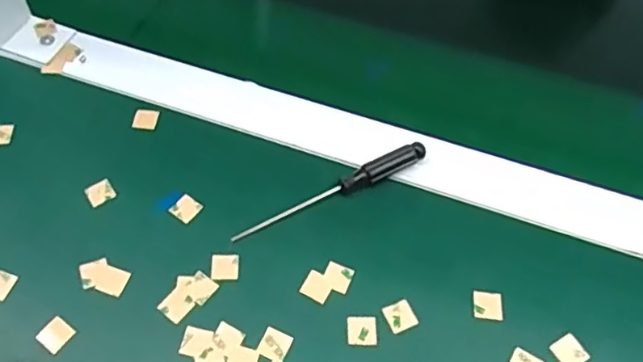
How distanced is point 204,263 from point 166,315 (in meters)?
0.036

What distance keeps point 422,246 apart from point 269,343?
0.105 meters

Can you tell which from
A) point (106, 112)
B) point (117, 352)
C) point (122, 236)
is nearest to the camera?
point (117, 352)

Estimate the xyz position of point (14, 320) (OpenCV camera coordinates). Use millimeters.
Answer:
(-169, 77, 322)

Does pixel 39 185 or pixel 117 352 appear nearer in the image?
pixel 117 352

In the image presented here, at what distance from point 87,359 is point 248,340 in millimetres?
86

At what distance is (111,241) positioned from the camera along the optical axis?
0.351m

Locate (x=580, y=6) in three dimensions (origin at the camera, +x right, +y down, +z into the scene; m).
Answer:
(0.422, -0.286, 0.984)

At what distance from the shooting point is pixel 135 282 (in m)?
0.337

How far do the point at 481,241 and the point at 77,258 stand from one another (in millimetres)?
237

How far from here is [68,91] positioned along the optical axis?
41.1cm

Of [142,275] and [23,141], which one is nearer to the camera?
[142,275]

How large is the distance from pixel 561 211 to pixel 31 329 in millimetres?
317

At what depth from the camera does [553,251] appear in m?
0.358

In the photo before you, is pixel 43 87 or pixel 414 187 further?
pixel 43 87

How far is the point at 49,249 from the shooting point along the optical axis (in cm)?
34.5

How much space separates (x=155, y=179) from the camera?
1.240ft

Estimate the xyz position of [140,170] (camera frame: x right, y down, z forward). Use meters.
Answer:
(-0.117, -0.007, 0.381)

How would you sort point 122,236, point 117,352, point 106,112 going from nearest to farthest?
1. point 117,352
2. point 122,236
3. point 106,112

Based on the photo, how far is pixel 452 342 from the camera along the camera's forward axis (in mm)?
327

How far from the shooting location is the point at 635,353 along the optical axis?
328 mm

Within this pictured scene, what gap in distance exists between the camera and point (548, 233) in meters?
0.367
